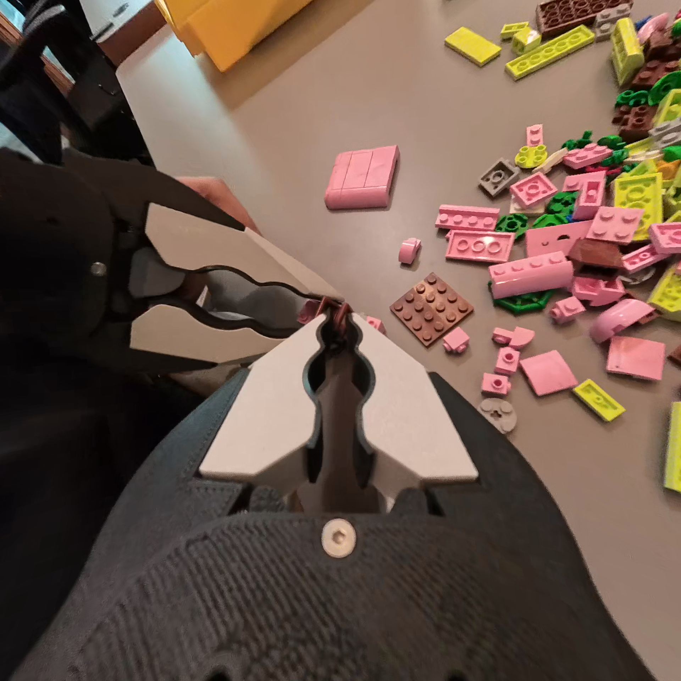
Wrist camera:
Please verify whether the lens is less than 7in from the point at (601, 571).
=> Yep.
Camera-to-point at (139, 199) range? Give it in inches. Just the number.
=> 4.9
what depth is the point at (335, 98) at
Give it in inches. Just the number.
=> 9.9
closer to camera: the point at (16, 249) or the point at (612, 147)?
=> point at (16, 249)
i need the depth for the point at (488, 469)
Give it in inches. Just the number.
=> 2.6
